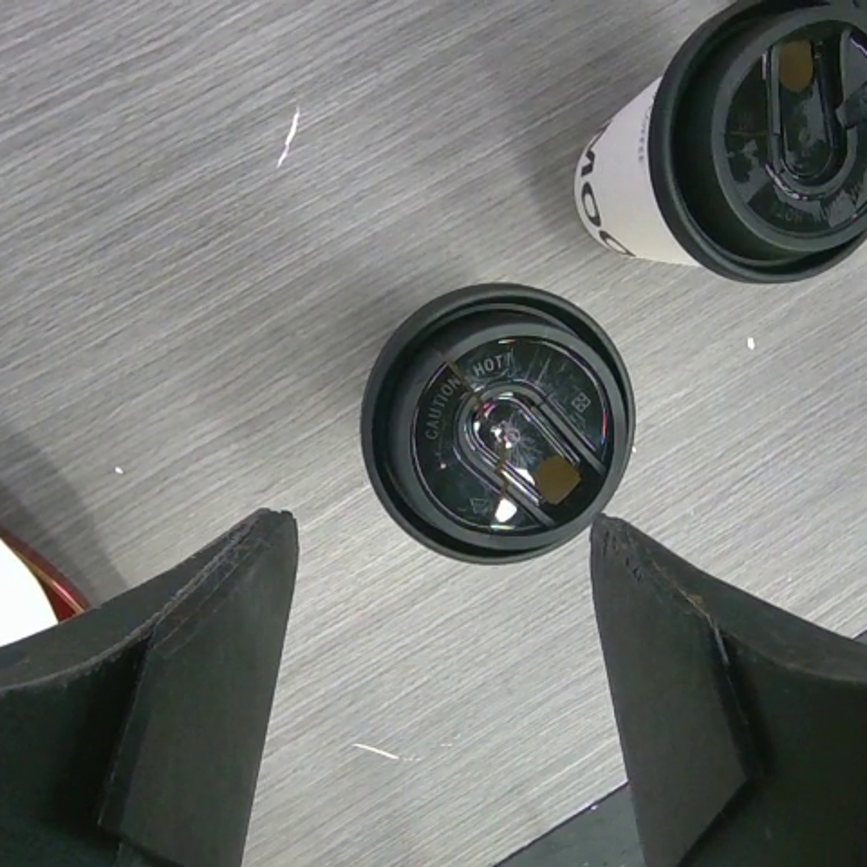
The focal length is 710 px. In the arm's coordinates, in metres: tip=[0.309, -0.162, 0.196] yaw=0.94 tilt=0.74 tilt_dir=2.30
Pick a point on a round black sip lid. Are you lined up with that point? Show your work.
Round black sip lid: pixel (497, 401)
Spot straight below the gripper: (404, 468)
Offset right in the image ~ 0.028 m
Offset up in the image ~ 0.019 m
Image right, in the arm's axes = (cos(yaw), sin(yaw)) = (cos(0.94), sin(0.94)) = (0.590, 0.808)
Image up, in the arm's axes = (-sin(yaw), cos(yaw)) = (-0.808, 0.590)
Move = offset right * image right + offset up * image up = 0.028 * (0.590, 0.808) + 0.019 * (-0.808, 0.590) = (0.001, 0.034) m
New position = tip + move = (0.309, -0.162) + (0.001, 0.034) = (0.310, -0.128) m
Distance to move = sqrt(0.001**2 + 0.034**2) = 0.034 m
Lined up (within 0.02 m)? 0.034 >= 0.02, so no
